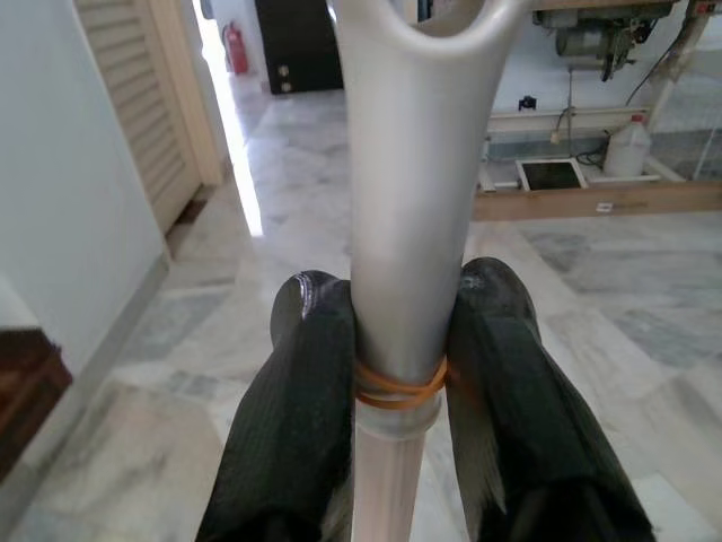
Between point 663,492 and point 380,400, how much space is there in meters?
1.02

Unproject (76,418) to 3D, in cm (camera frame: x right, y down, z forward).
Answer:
(-66.1, 33.8, 104.1)

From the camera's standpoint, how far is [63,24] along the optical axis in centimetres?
106.8

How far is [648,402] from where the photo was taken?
100.5 centimetres

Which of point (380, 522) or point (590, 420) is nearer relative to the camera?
point (590, 420)

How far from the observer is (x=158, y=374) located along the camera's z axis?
1.16 m

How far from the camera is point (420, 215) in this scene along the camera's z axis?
0.232 ft

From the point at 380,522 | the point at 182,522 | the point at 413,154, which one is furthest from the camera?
the point at 182,522

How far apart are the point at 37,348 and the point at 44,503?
0.31 metres

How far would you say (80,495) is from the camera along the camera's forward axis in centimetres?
90.9

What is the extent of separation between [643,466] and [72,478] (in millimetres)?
1142

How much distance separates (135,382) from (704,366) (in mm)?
1375

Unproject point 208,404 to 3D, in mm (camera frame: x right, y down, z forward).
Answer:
(-371, 316, 1074)

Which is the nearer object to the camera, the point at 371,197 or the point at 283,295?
the point at 371,197

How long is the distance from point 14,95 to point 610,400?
1.40 metres

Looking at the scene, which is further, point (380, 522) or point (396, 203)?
point (380, 522)

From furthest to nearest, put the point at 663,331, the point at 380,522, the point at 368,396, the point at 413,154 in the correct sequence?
the point at 663,331 → the point at 380,522 → the point at 368,396 → the point at 413,154

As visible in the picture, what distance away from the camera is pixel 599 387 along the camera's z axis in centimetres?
104.3

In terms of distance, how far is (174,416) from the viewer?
105.2cm

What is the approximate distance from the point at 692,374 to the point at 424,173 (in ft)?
4.15

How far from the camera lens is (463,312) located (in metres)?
0.09

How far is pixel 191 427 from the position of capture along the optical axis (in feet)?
3.36

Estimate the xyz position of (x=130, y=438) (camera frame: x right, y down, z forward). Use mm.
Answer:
(-521, 372, 1009)
